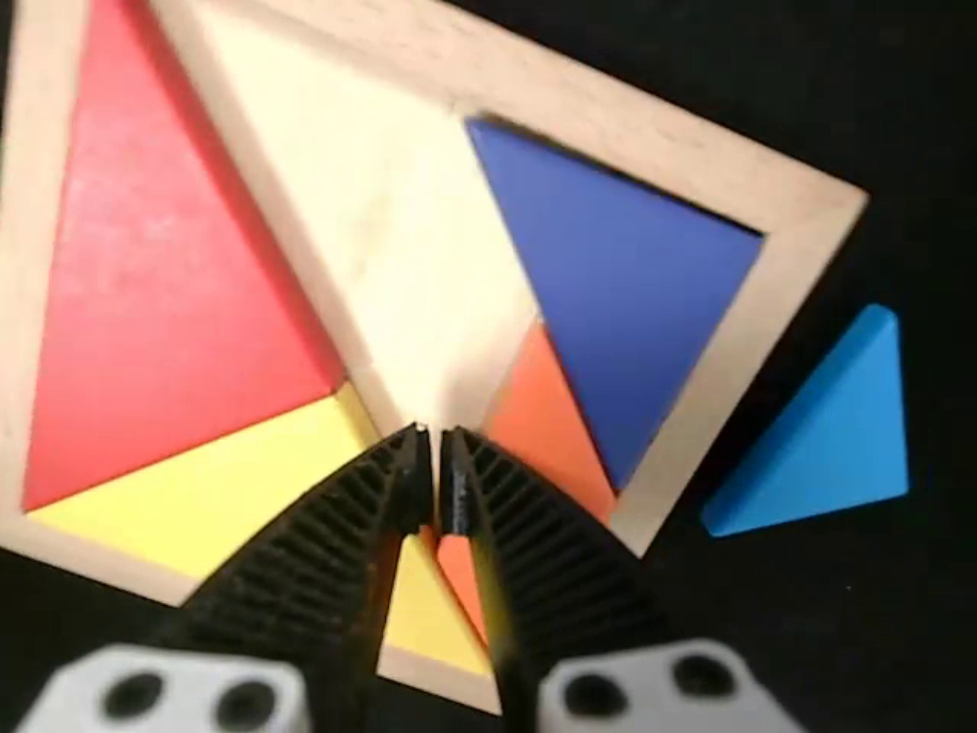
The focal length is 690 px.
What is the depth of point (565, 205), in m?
0.11
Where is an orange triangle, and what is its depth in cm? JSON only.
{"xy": [551, 413], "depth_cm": 12.1}
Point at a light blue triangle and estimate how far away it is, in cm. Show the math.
Position in the image: (817, 434)
Endpoints: (783, 409), (894, 497)
Apparent size = sqrt((894 - 783)^2 + (497 - 409)^2) = 142 px
True size ≈ 2.4 cm
Depth = focal length * true size / apparent size = 690 * 2.4 / 142 = 11.7 cm
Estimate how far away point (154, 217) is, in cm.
11.1
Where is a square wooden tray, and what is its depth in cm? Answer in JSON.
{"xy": [724, 367], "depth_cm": 11.5}
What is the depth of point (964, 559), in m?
0.13
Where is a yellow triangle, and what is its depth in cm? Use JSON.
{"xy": [199, 497], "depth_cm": 13.2}
